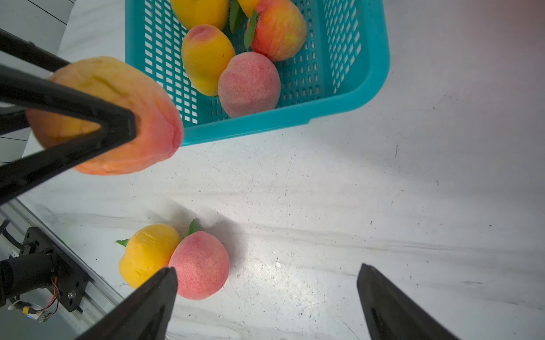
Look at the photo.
Input: Taking the point where the gripper's fingers meet when closed as the origin, give the x, y, z location of the red-orange peach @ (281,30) in centimetres along the camera axes, x right, y down, z forward.
Output: 1.6, -19.8, 11.9
